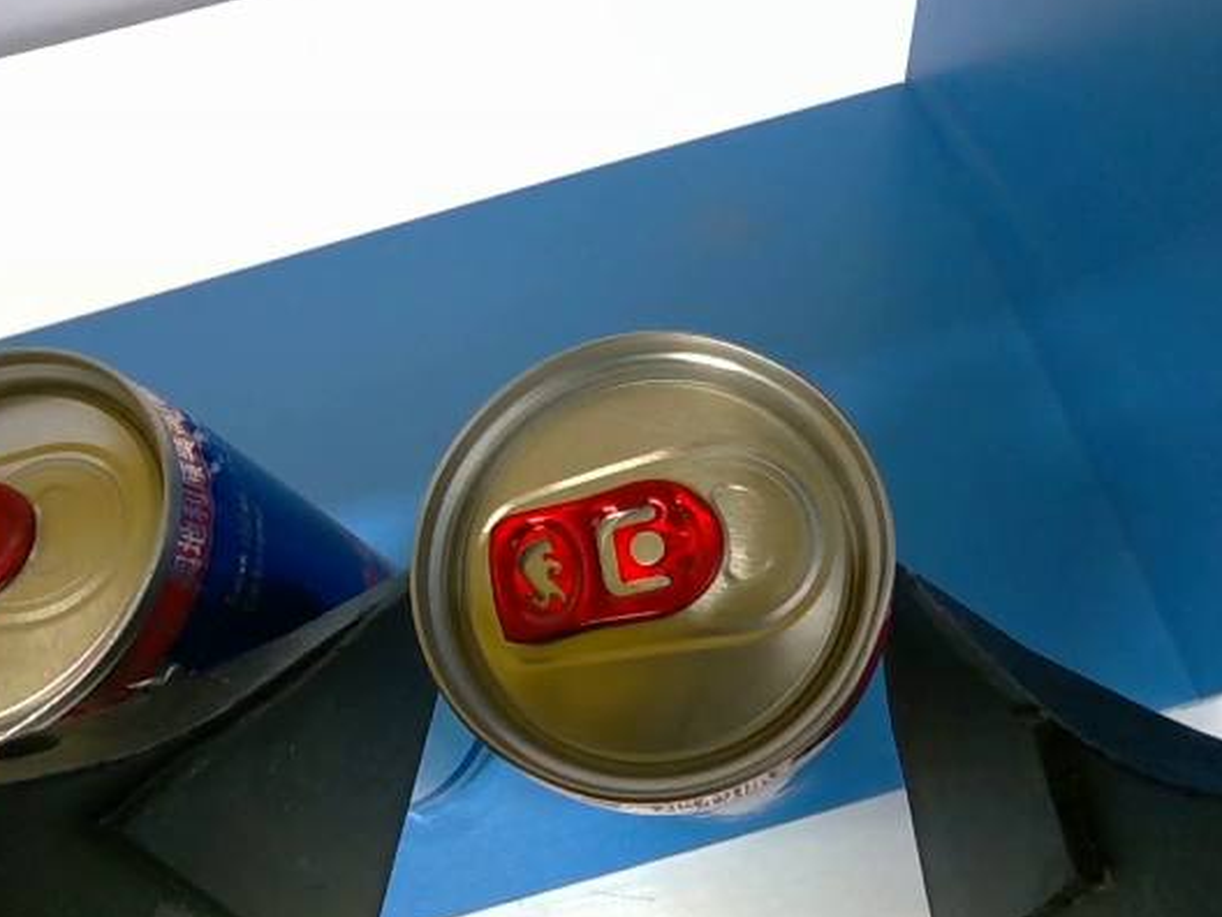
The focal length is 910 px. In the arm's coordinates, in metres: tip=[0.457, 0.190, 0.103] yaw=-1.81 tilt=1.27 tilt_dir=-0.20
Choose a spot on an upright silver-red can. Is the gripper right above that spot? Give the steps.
Upright silver-red can: pixel (649, 561)
Going straight down, the gripper lands at: (660, 590)
Offset right in the picture: about 0.005 m
Offset up in the picture: about -0.006 m, after correcting for the viewing angle (in raw pixels, the point is above the landing spot)
Picture right, in the arm's axes = (cos(yaw), sin(yaw)) = (cos(-1.81), sin(-1.81)) = (-0.237, -0.972)
Picture up, in the arm's axes = (-sin(yaw), cos(yaw)) = (0.972, -0.237)
Move = offset right * picture right + offset up * picture up = 0.005 * (-0.237, -0.972) + (-0.006) * (0.972, -0.237) = (-0.007, -0.003) m
Goal = tip + move = (0.457, 0.190) + (-0.007, -0.003) = (0.450, 0.187) m
Distance to move = sqrt((-0.007)^2 + (-0.003)^2) = 0.008 m
Lined up (within 0.02 m)? 0.008 < 0.02, so yes
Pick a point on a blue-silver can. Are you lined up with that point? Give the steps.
Blue-silver can: pixel (40, 538)
Going straight down, the gripper lands at: (660, 590)
Offset right in the picture: about -0.059 m
Offset up in the picture: about -0.009 m, after correcting for the viewing angle (in raw pixels, the point is above the landing spot)
Picture right, in the arm's axes = (cos(yaw), sin(yaw)) = (cos(-1.81), sin(-1.81)) = (-0.237, -0.972)
Picture up, in the arm's axes = (-sin(yaw), cos(yaw)) = (0.972, -0.237)
Move = offset right * picture right + offset up * picture up = -0.059 * (-0.237, -0.972) + (-0.009) * (0.972, -0.237) = (0.005, 0.059) m
Goal = tip + move = (0.457, 0.190) + (0.005, 0.059) = (0.462, 0.249) m
Distance to move = sqrt(0.005^2 + 0.059^2) = 0.059 m
Lined up (within 0.02 m)? 0.059 >= 0.02, so no
